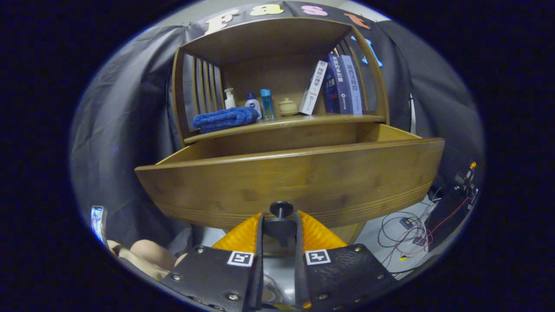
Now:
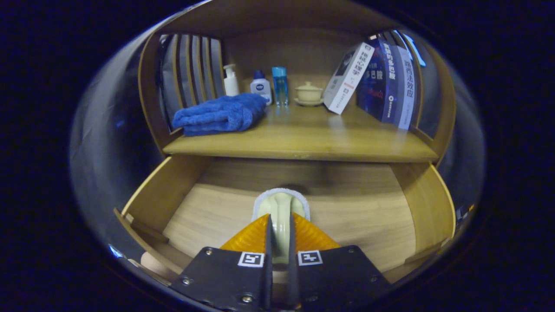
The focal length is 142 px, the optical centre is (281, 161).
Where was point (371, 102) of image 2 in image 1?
[333, 103]
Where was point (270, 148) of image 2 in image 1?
[266, 124]
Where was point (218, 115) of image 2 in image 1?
[230, 114]
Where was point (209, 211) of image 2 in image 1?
hidden
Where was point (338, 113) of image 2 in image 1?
[309, 114]
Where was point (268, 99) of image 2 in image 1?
[259, 114]
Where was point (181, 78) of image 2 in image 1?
[198, 95]
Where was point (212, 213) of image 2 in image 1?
hidden
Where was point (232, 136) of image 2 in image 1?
[239, 127]
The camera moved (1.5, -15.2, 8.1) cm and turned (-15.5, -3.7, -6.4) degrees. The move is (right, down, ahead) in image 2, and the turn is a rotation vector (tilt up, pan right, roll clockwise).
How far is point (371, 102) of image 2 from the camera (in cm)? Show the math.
Same point in image 1: (333, 103)
Lens distortion: too large to triangulate
Depth by eye ≈ 28.1 cm
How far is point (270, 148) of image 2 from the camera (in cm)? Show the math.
Same point in image 1: (266, 124)
Lens distortion: too large to triangulate
Depth by eye ≈ 18.4 cm
